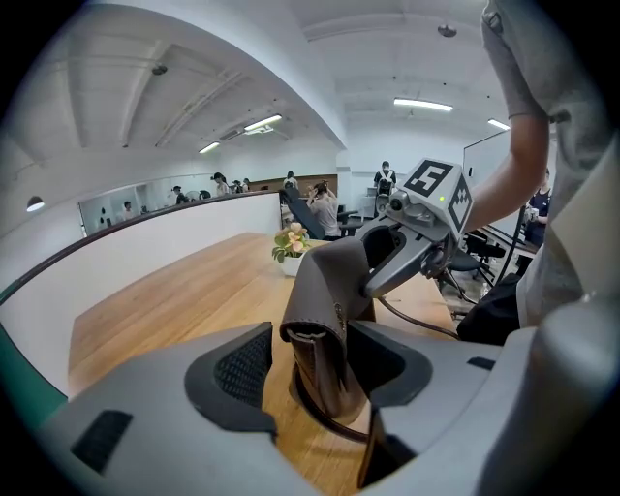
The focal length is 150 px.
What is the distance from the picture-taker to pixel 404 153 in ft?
10.331

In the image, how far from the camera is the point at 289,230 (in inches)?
17.03

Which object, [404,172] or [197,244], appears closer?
[197,244]

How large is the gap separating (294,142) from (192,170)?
4343 mm

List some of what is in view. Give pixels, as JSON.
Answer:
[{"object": "strap", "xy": [325, 420]}]

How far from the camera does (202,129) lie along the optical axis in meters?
3.364

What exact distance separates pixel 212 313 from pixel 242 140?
6514 millimetres

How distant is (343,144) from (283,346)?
417.6 centimetres

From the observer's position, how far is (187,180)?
179.40 inches

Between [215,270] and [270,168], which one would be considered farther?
[270,168]

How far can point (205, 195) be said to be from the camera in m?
2.012

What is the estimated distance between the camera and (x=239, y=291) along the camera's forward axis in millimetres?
381

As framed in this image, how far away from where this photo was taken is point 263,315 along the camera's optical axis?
0.303 m

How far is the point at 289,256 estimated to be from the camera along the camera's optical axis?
0.415 metres

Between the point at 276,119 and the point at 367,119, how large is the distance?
2.478 m

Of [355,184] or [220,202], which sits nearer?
[220,202]

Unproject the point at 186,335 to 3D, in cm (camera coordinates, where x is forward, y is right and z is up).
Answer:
(22.9, -26.4, -18.7)

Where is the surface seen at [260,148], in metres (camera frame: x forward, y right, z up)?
(4.539, -1.801, 3.602)
